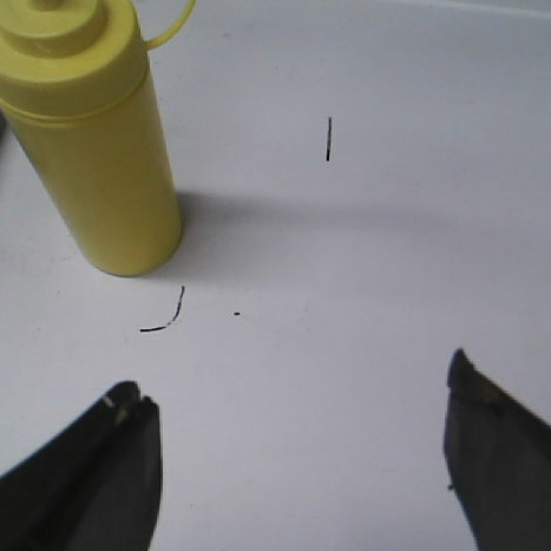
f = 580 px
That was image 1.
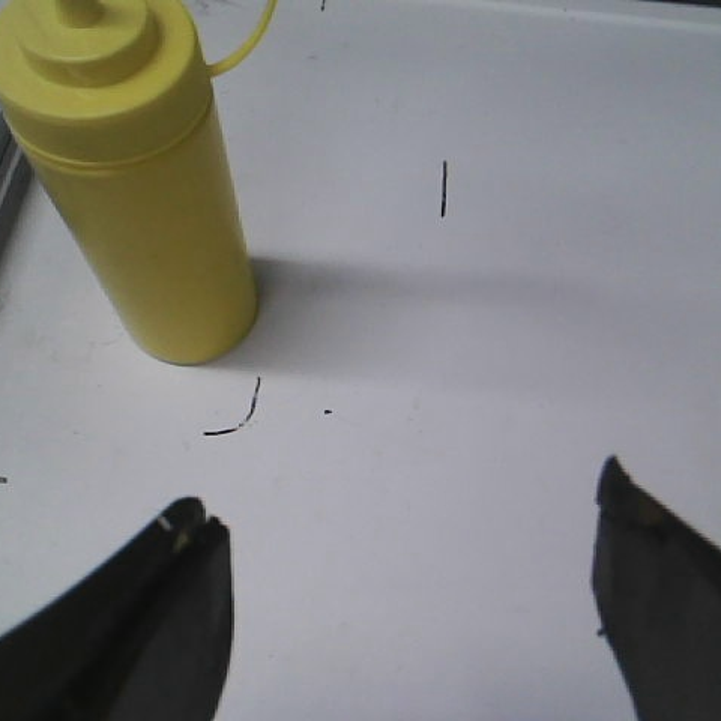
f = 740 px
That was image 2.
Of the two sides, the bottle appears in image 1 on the left.
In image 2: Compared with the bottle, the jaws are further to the right in the image.
